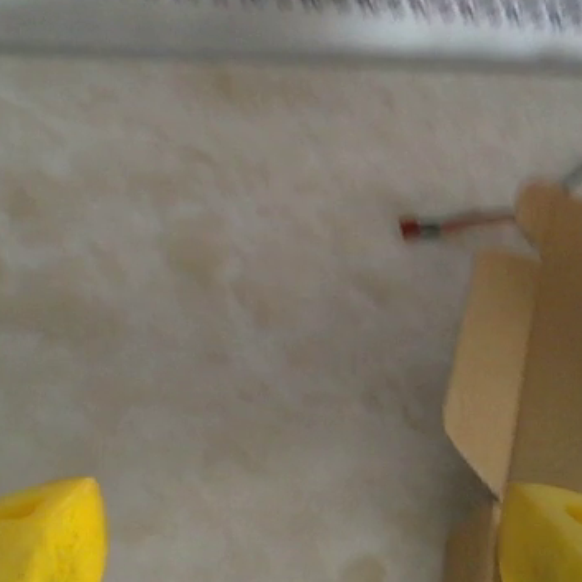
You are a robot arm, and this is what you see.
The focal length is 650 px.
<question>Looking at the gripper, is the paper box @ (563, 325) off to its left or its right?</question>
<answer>right</answer>
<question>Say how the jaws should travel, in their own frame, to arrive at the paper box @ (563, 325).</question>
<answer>right by 149 mm, then down by 115 mm, then forward by 253 mm</answer>
